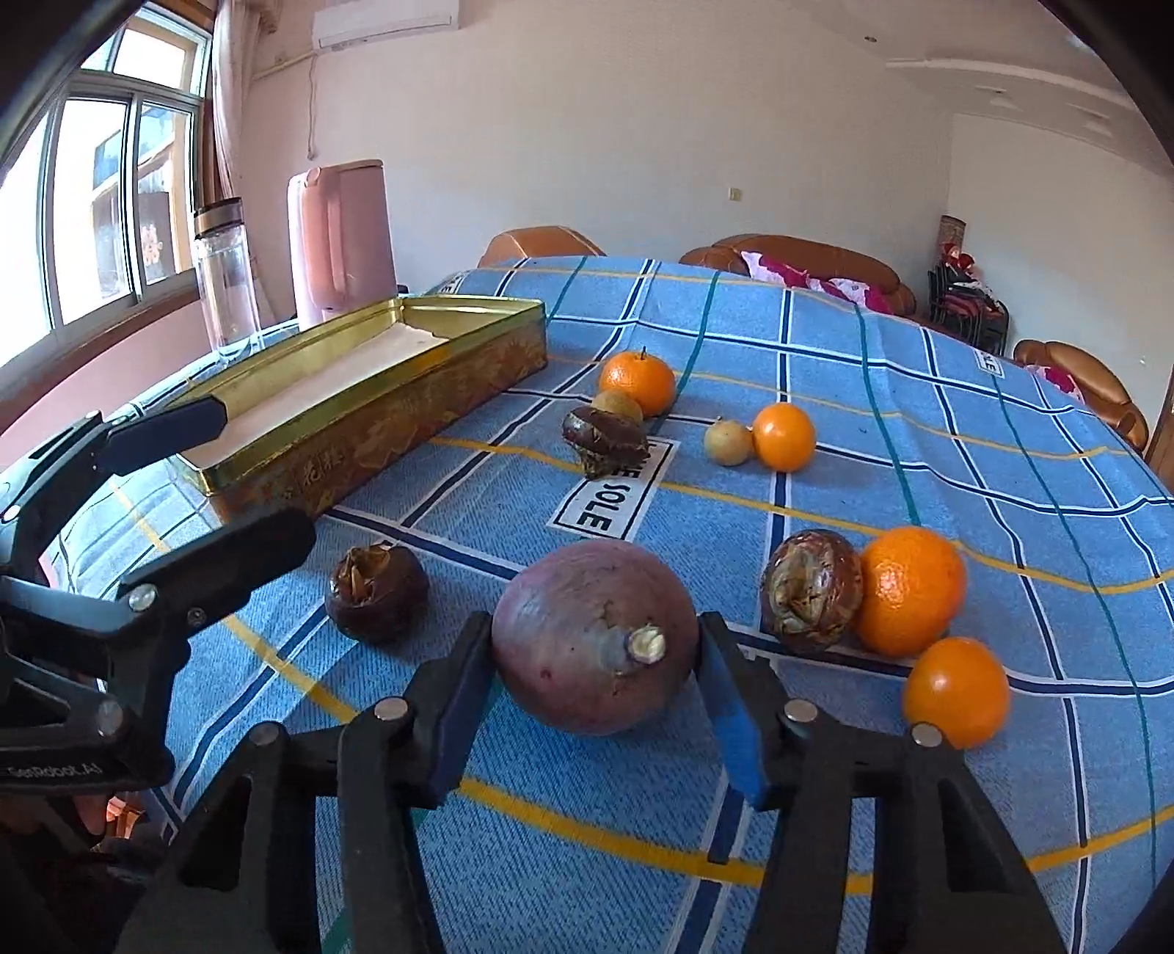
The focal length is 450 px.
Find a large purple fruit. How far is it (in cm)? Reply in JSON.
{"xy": [596, 624], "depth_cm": 9.1}
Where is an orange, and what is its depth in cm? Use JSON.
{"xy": [915, 574], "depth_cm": 11.3}
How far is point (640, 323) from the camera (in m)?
0.399
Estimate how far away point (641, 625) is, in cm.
9.2
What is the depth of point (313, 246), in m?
0.328
